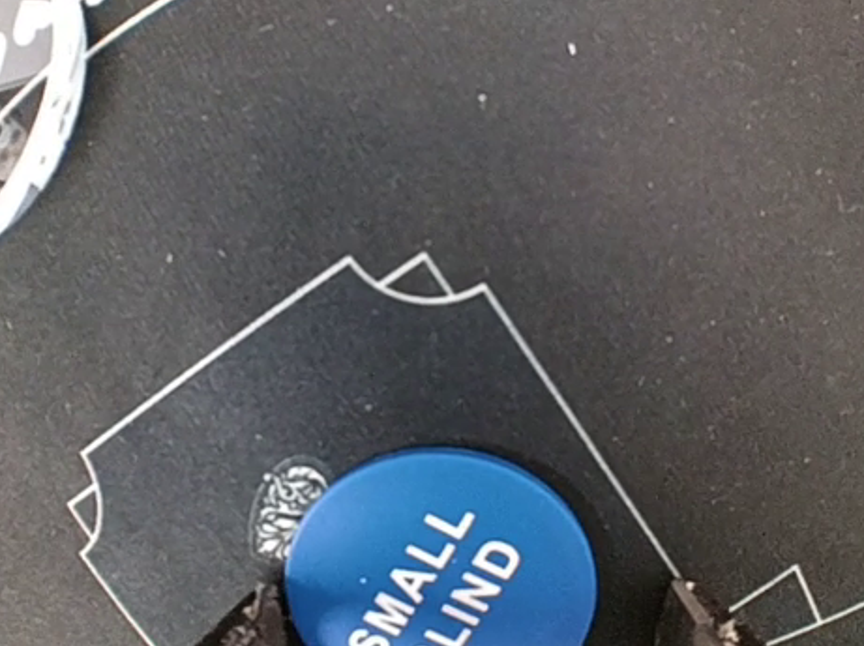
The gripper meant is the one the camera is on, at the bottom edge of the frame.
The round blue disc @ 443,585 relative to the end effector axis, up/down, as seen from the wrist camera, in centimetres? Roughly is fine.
Up by 1 cm
